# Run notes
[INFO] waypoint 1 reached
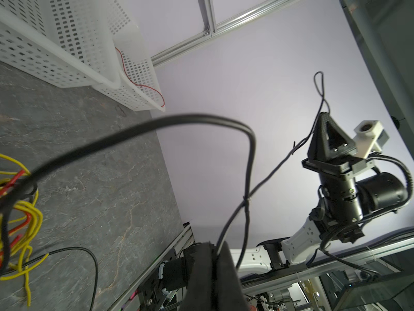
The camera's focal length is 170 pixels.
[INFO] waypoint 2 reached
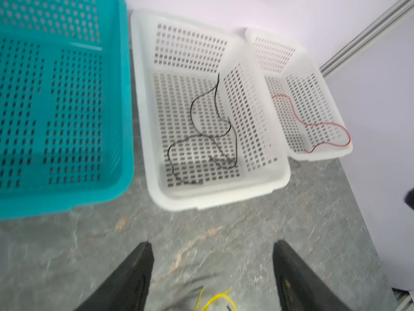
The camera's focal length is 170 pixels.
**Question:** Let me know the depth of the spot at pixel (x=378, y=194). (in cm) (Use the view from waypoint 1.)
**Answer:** Roughly 31.2 centimetres.

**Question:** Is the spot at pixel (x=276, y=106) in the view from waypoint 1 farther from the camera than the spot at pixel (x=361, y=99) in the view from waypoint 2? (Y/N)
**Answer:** Y.

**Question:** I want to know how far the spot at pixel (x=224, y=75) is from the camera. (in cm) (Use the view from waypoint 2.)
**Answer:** Roughly 46.6 centimetres.

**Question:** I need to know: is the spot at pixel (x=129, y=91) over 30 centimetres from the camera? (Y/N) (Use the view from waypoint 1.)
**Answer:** Y.

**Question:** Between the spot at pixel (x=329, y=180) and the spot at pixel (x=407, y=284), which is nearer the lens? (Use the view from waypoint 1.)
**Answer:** The spot at pixel (x=329, y=180).

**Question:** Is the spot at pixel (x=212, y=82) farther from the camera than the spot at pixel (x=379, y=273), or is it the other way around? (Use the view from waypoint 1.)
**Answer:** The spot at pixel (x=212, y=82).

